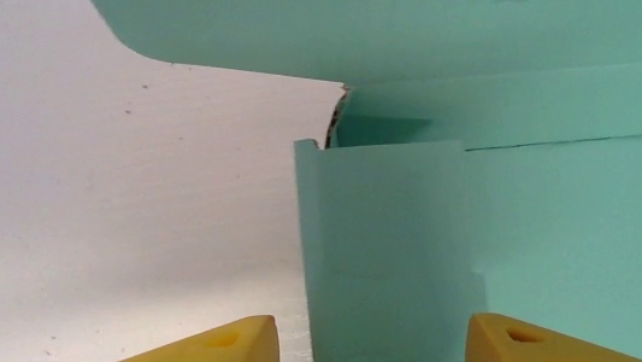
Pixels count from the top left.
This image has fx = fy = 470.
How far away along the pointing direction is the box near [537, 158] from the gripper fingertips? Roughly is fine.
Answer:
0.06 m.
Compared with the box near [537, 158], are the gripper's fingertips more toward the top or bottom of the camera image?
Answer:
Bottom.
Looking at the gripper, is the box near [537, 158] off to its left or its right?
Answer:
Right.
